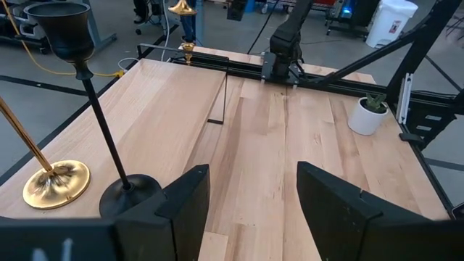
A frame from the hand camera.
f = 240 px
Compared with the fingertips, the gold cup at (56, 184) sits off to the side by 8.5 inches left.
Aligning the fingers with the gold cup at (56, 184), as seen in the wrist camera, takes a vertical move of 3.6 inches down.
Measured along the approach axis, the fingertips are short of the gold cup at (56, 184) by 5.3 inches.
